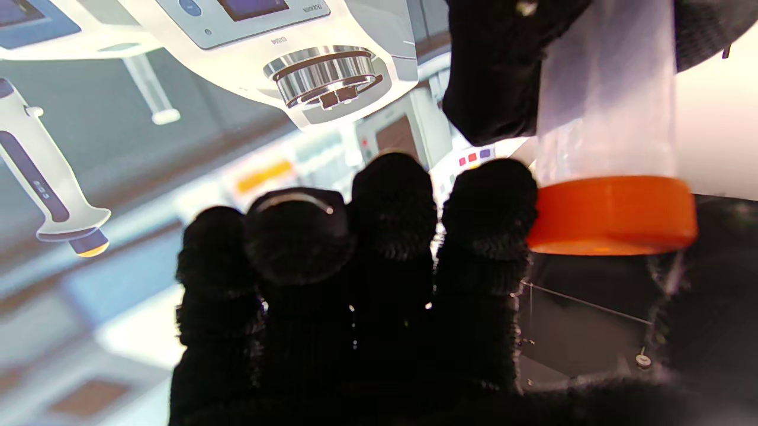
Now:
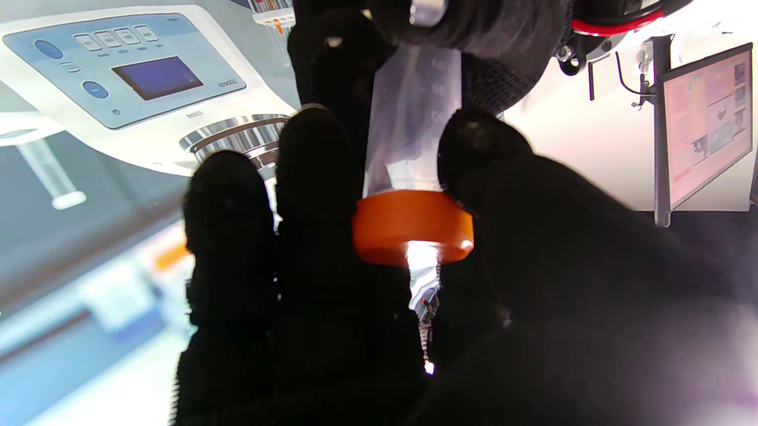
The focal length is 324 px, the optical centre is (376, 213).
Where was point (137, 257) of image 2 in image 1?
[221, 178]
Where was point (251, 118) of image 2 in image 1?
[332, 49]
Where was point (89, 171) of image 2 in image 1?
[183, 90]
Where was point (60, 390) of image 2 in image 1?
[156, 285]
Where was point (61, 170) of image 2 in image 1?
[159, 86]
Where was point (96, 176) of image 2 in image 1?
[189, 95]
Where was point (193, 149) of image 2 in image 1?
[275, 77]
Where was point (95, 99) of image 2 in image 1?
[189, 16]
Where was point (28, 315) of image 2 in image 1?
[132, 217]
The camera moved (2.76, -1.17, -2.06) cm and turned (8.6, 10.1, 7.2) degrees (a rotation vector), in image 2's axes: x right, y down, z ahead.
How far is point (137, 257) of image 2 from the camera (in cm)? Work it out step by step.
Same point in image 1: (221, 178)
Lens distortion: small
Without the rotation = (221, 178) rotated by (-8.6, -10.1, -7.2) degrees = (143, 251)
Parallax in x = 143 - 137 = 6 px, too small to triangulate
Depth ≈ 52.0 cm
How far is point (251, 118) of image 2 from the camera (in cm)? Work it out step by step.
Same point in image 1: (332, 49)
Lens distortion: small
Without the rotation = (332, 49) rotated by (-8.6, -10.1, -7.2) degrees = (259, 110)
Parallax in x = 259 - 251 = 8 px, too small to triangulate
Depth ≈ 75.4 cm
